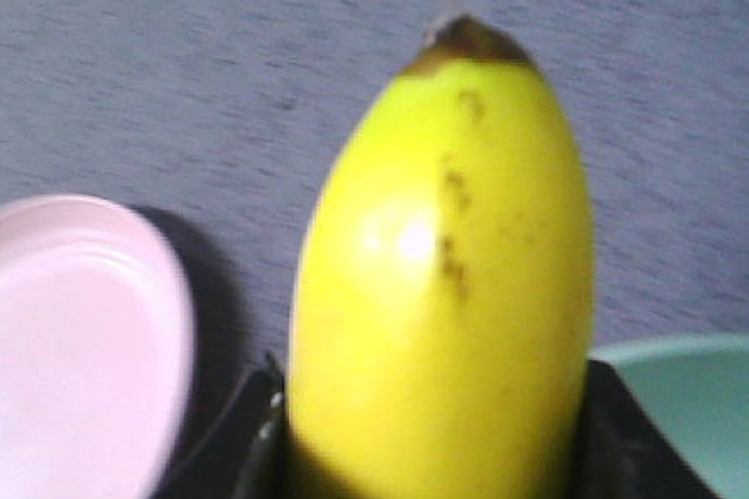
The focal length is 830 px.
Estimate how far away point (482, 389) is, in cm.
8.2
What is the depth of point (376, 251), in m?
0.084
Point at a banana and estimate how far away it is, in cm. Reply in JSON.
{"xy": [445, 285], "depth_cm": 8.1}
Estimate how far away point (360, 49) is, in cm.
39.1
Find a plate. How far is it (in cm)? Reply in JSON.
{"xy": [21, 367], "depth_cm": 37.1}
